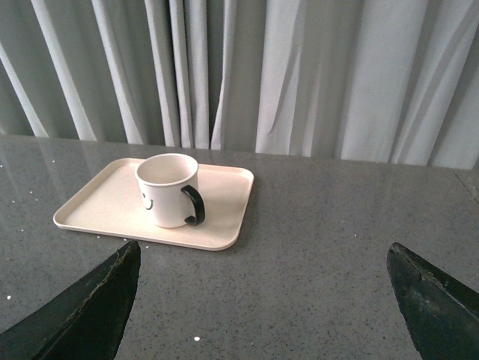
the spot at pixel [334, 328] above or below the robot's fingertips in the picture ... below
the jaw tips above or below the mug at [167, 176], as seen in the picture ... below
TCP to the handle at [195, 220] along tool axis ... 27.4 centimetres
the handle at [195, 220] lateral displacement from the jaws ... left by 7.3 centimetres
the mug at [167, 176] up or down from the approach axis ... down
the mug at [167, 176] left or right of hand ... left
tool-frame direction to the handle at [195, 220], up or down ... down
